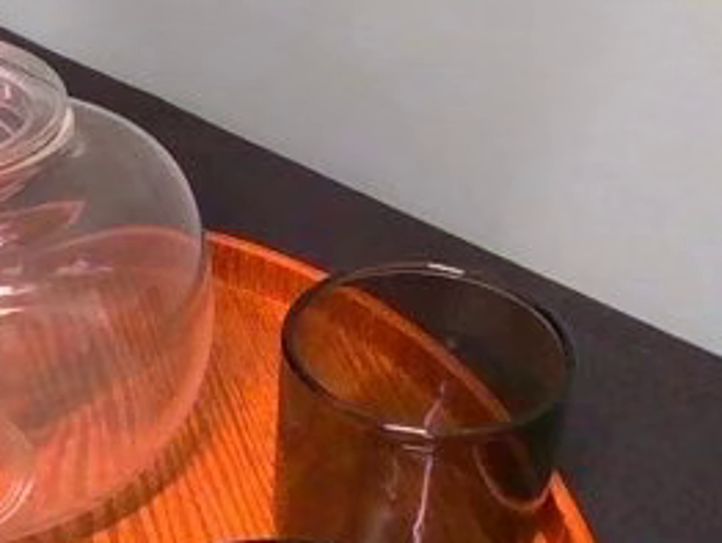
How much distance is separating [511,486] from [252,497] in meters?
0.077

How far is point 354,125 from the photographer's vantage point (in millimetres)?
450

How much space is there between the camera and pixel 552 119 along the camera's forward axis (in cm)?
38.8

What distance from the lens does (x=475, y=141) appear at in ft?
1.354

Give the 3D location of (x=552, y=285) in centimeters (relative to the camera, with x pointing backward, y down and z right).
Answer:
(-39.2, 0.5, 6.7)

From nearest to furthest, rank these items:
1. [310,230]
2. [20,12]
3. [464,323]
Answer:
[464,323] → [310,230] → [20,12]

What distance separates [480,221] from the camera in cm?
42.4

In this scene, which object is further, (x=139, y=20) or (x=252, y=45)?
(x=139, y=20)

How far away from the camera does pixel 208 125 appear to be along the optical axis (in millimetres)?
492

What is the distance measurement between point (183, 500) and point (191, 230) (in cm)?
7.0

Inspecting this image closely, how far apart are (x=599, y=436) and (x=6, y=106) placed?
0.189 metres

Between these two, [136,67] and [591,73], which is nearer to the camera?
[591,73]

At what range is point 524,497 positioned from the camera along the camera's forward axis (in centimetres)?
24.1

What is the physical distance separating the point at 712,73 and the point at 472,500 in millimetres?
177

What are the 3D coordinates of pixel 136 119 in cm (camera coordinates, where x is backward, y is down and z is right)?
(-49.4, -6.9, -10.3)

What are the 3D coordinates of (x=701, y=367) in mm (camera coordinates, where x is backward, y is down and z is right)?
(-354, 31, 107)

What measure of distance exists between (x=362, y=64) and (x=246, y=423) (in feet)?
0.598

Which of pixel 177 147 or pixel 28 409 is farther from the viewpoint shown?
pixel 177 147

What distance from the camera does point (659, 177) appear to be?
36.8 cm

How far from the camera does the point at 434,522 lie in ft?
0.772

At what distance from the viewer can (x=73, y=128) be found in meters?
0.267

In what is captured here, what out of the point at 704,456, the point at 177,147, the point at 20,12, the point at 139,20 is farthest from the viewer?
the point at 20,12

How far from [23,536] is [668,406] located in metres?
0.194
